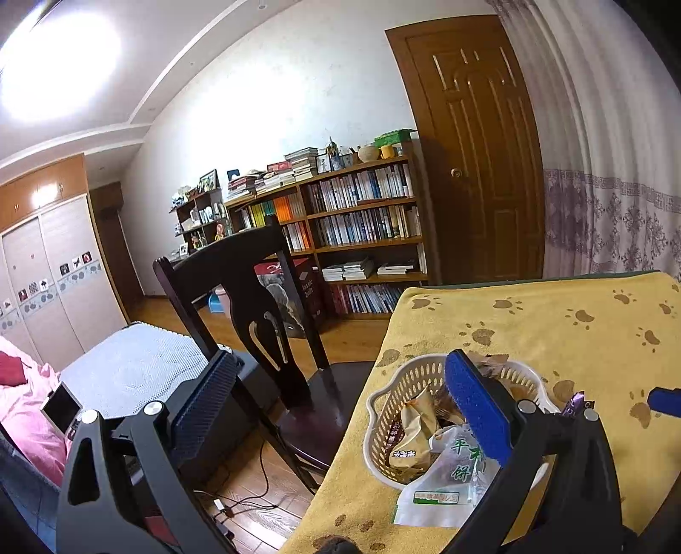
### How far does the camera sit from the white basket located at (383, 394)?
23.7 cm.

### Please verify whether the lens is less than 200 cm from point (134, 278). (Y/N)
N.

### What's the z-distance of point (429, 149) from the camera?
150.5 cm.

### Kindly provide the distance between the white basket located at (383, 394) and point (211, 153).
284.4 cm.

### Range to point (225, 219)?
239.1 cm.

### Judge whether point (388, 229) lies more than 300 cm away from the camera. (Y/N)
N.

